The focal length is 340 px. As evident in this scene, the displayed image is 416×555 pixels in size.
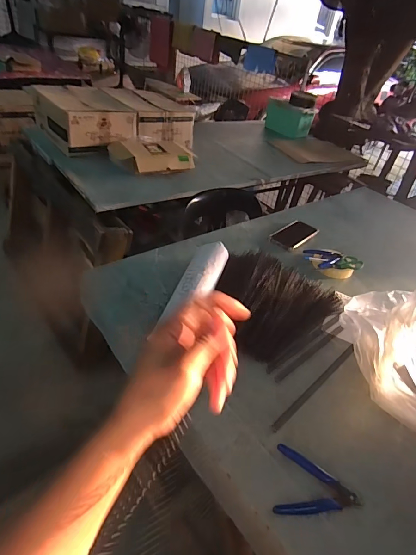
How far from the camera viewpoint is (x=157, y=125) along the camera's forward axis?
5.509 ft

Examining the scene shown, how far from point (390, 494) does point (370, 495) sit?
34 millimetres

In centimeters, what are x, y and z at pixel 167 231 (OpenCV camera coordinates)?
(-24.1, -28.3, 206.1)

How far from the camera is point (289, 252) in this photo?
91.5 centimetres

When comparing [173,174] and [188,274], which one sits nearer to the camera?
[188,274]

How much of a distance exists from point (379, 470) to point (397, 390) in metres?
0.118

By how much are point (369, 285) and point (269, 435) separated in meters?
0.499

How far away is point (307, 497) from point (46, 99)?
1.832 metres

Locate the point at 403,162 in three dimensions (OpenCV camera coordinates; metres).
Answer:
(1.261, -0.745, 2.081)

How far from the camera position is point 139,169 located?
1428 millimetres

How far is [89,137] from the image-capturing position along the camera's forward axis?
151.8 cm

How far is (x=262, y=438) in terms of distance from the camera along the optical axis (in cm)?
51.4

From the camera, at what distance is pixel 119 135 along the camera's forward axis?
62.53 inches

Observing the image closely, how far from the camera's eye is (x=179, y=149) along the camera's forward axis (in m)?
1.564

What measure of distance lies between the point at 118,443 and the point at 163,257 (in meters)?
0.608

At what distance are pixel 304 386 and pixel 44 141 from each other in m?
1.570

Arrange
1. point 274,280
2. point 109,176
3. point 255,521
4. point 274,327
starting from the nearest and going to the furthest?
point 255,521
point 274,327
point 274,280
point 109,176

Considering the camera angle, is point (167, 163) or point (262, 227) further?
point (167, 163)

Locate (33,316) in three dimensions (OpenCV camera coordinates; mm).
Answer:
(-839, 181, 1694)

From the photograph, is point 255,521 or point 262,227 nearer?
point 255,521

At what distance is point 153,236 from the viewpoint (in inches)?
78.94

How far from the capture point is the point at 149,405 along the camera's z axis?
25.7 cm

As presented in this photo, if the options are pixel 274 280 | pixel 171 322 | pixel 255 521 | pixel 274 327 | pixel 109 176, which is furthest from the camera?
pixel 109 176
